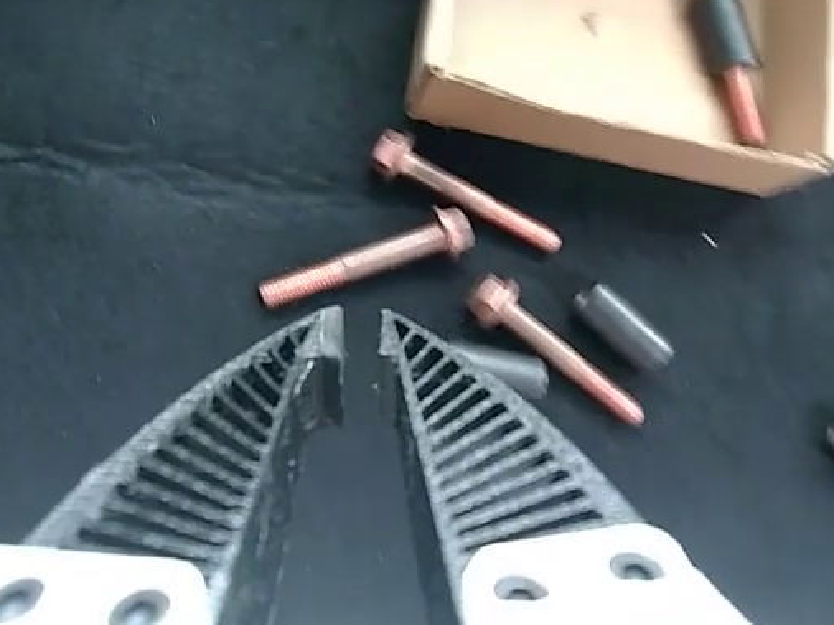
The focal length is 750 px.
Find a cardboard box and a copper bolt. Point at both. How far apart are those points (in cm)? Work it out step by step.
Cardboard box: at (554, 43), depth: about 27.7 cm
Copper bolt: at (393, 150), depth: about 25.5 cm
Difference in the image plane: about 7.2 cm
Depth difference = 27.7 - 25.5 = 2.2 cm
Distance = sqrt(difference in the image plane^2 + depth difference^2) = sqrt(7.2^2 + 2.2^2) = 7.5 cm
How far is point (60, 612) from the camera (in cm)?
7.1
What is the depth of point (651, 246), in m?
0.28
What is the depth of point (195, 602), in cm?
7.4
